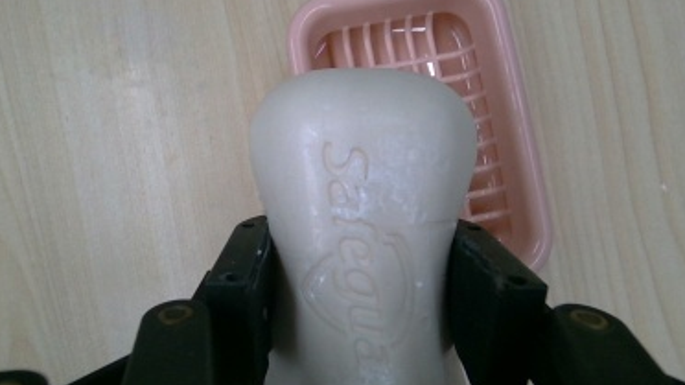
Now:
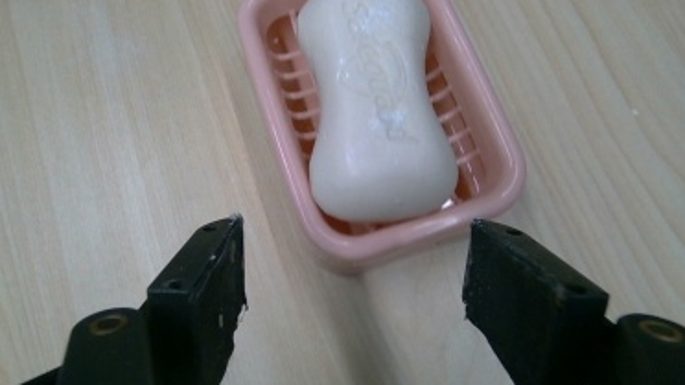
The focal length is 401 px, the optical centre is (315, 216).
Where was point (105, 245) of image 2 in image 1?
[127, 241]
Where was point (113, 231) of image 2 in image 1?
[135, 228]
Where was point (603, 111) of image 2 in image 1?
[632, 180]
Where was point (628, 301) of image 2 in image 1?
hidden
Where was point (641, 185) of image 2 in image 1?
[646, 260]
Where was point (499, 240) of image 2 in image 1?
on the gripper
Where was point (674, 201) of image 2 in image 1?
[671, 281]
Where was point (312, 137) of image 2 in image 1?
hidden
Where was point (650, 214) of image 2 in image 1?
[645, 290]
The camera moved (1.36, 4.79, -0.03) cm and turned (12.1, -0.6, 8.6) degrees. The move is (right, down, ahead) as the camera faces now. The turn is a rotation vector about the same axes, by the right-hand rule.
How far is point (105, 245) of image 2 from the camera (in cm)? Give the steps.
Match in image 1: (127, 241)
Lens distortion: small
Corrected for the turn = (127, 241) rotated by (-12.1, 0.6, -8.6) degrees = (137, 357)
Parallax in y = 357 − 245 = 112 px
Pixels from centre = 357 − 216 = 141 px
Depth = (focal length × move down − pixels from centre × move ahead) / parallax = (401 × 4.79 − 141 × (-0.03)) / 112 = (1920.79 − (-4.23)) / 112 = 1925.02 / 112 = 17.2 cm
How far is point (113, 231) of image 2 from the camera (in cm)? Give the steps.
Match in image 1: (135, 228)
Lens distortion: small
Corrected for the turn = (135, 228) rotated by (-12.1, 0.6, -8.6) degrees = (144, 342)
Parallax in y = 342 − 231 = 111 px
Pixels from centre = 342 − 216 = 126 px
Depth = (focal length × move down − pixels from centre × move ahead) / parallax = (401 × 4.79 − 126 × (-0.03)) / 111 = (1920.79 − (-3.78)) / 111 = 1924.57 / 111 = 17.3 cm
